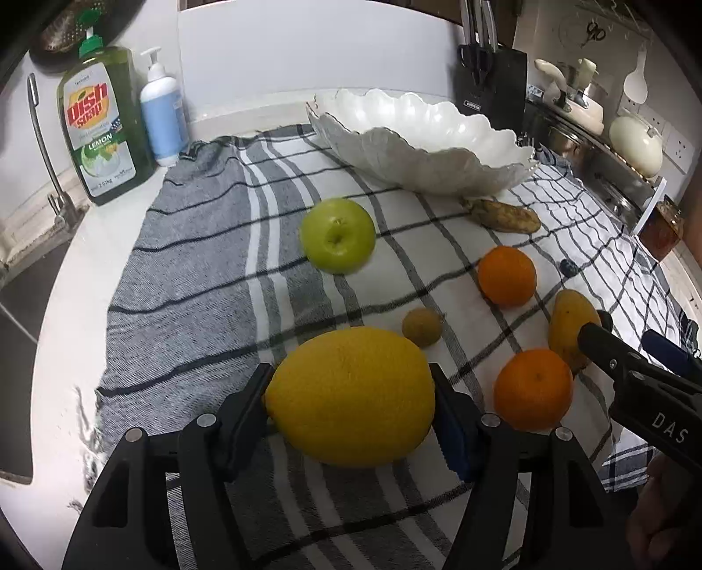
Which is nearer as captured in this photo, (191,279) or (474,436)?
(474,436)

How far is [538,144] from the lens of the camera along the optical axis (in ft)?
1.321

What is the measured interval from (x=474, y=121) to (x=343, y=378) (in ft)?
1.434

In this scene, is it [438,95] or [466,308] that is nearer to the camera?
[466,308]

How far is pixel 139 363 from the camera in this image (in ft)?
0.421

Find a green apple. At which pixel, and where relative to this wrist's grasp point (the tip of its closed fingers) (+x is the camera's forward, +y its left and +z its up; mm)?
(338, 235), offset (25, 5, 72)

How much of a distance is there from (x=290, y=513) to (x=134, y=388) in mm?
114

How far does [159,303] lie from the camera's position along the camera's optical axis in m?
0.156

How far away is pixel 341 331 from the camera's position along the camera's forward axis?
96 mm

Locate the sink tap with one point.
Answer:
(46,149)

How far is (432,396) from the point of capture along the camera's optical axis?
8.4 cm

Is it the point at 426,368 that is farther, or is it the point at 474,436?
the point at 426,368

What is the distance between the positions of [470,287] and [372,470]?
141mm

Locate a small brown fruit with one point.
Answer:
(422, 327)

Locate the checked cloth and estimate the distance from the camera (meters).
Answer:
(211, 281), 0.172 meters

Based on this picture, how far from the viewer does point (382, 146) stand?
194mm

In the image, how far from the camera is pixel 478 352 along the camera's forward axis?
0.153 meters

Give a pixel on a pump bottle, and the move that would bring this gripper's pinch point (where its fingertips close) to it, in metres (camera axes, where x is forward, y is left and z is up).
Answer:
(162, 119), offset (0.105, 0.245, 0.273)

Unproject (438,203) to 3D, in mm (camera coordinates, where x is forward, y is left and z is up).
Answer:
(250, -92, 95)

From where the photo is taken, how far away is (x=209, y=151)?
0.262 m

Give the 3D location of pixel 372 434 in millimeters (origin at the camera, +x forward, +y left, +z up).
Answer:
(73, -7, -41)

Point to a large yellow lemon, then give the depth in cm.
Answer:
(351, 397), 7.6 cm

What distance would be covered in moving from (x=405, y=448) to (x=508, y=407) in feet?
0.234
